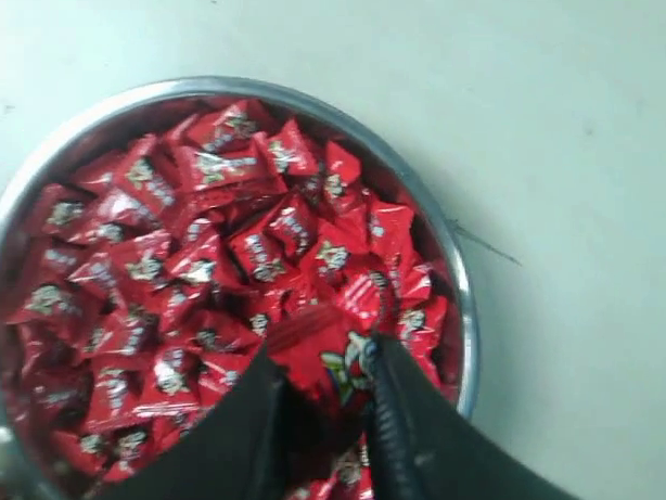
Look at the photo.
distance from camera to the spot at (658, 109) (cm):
26.0
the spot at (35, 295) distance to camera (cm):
25.7
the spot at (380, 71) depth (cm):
26.7
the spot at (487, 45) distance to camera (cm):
26.3
